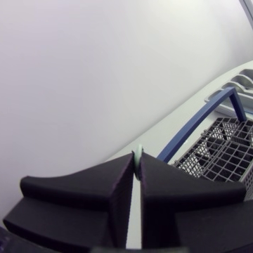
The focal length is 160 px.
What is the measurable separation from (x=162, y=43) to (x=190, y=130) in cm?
64.6

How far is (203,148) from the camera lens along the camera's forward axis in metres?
0.296

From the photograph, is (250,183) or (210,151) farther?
(210,151)

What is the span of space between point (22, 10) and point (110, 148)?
0.837 metres

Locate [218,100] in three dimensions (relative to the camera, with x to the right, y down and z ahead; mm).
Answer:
(146, -39, 222)

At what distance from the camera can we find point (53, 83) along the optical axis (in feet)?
2.104

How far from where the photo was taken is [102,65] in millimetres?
669

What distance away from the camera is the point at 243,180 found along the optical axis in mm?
180

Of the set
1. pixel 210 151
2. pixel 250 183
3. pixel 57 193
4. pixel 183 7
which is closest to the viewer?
pixel 57 193

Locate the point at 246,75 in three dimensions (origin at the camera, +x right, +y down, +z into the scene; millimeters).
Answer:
(536, -225, 540)

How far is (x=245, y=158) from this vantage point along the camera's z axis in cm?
20.8

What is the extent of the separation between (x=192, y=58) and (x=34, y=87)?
815 millimetres

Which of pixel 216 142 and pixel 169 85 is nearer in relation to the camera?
pixel 216 142

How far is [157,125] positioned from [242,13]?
3.525ft

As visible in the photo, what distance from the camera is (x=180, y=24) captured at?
0.679 m

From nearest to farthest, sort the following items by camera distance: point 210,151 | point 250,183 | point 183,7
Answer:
point 250,183, point 210,151, point 183,7

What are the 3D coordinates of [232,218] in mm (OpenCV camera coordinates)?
(29, 27, 32)

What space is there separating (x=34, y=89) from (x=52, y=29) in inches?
11.26

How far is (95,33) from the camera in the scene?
618 mm

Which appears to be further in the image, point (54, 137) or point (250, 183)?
point (54, 137)

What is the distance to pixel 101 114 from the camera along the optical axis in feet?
2.395

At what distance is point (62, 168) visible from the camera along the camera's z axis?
0.760 metres

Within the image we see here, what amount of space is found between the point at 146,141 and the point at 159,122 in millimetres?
135
